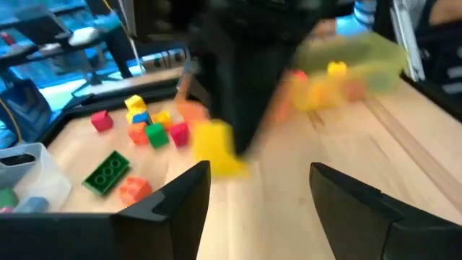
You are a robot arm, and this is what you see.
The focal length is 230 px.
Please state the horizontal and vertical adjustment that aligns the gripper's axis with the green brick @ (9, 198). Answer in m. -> left: 0.357 m, down: 0.162 m
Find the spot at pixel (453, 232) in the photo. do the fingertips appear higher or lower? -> higher
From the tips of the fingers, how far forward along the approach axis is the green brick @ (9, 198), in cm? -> ~20.3 cm
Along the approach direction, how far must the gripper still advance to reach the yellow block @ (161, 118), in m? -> ~0.327 m
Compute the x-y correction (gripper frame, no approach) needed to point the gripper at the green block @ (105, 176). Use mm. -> left: 206 mm, down: 128 mm
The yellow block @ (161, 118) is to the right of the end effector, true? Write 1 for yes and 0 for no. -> 0
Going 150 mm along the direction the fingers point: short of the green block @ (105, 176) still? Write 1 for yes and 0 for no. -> 1
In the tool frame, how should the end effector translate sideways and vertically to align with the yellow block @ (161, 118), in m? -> left: 0.147 m, down: 0.070 m
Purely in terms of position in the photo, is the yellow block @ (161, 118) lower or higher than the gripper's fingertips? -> higher
